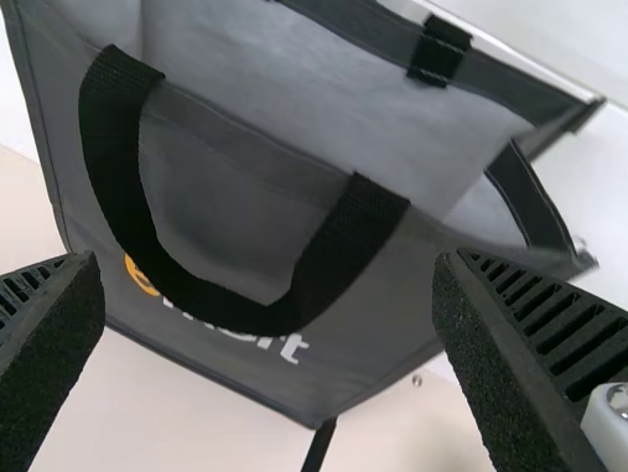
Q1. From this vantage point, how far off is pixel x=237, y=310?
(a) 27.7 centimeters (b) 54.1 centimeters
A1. a

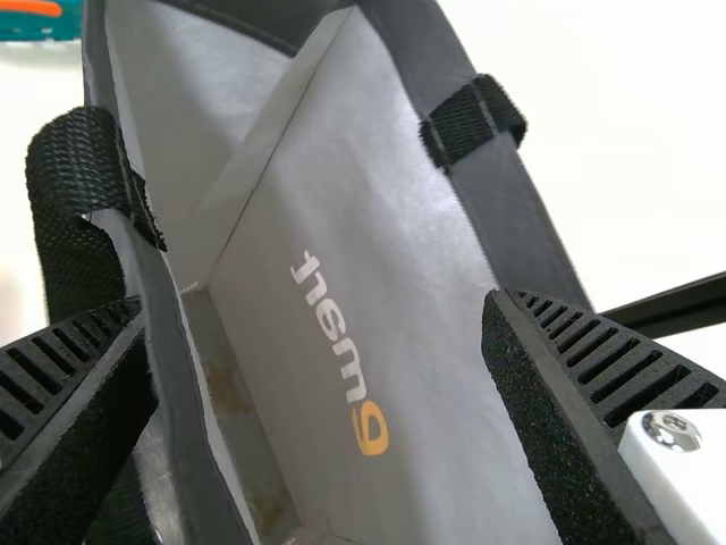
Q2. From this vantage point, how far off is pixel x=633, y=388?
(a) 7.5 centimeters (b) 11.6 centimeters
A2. a

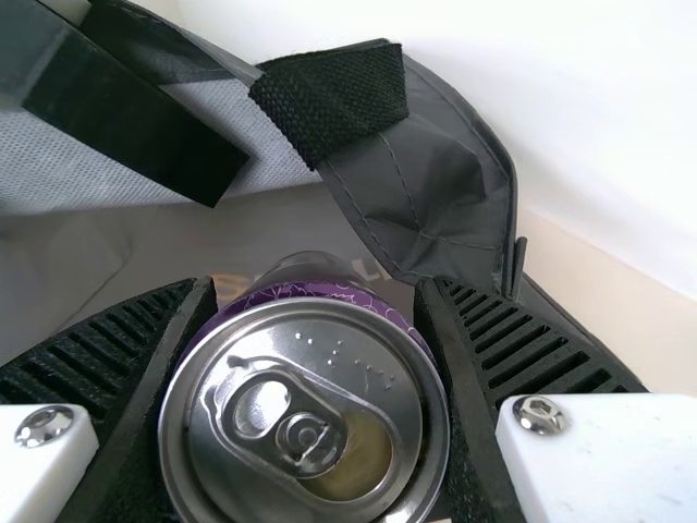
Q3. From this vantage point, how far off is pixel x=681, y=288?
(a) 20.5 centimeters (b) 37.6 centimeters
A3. b

